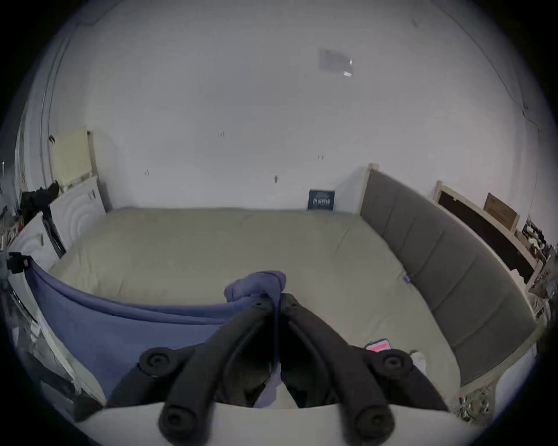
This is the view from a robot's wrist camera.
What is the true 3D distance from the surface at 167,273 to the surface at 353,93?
The distance is about 133.6 cm.
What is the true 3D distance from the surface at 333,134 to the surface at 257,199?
The distance is about 63.8 cm.
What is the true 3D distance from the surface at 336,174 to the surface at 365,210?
The distance is about 29.4 cm.
